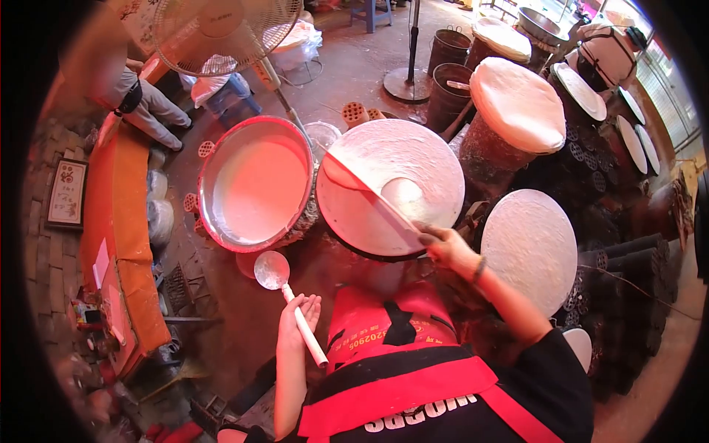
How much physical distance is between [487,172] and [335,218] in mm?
662

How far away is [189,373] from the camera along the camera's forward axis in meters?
1.15

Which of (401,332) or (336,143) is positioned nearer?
(401,332)

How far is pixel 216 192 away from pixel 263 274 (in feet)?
1.81

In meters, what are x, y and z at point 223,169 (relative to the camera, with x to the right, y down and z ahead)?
(-0.633, -0.256, 0.829)

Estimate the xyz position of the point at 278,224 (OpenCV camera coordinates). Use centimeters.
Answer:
(-33.8, -1.1, 81.5)

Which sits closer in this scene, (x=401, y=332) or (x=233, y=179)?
(x=401, y=332)

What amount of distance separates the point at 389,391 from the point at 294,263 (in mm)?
1121

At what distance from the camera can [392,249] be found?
20.78 inches

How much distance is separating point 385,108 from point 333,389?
67.28 inches

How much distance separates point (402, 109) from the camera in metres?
1.53

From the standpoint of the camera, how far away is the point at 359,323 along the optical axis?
1.557 ft

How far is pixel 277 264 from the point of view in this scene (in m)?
0.54

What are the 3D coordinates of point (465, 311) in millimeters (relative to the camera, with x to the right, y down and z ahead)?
(519, 448, 1072)

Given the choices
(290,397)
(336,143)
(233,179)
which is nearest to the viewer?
(290,397)

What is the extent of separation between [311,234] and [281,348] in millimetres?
950

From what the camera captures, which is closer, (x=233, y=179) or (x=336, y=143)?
(x=336, y=143)

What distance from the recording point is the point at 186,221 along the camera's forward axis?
1414 mm

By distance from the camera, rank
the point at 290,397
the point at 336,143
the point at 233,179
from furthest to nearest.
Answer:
the point at 233,179 → the point at 336,143 → the point at 290,397

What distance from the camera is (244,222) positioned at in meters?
0.82

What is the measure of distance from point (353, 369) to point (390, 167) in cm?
46.0

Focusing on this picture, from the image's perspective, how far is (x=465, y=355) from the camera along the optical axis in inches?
9.56

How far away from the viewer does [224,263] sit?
1.40m
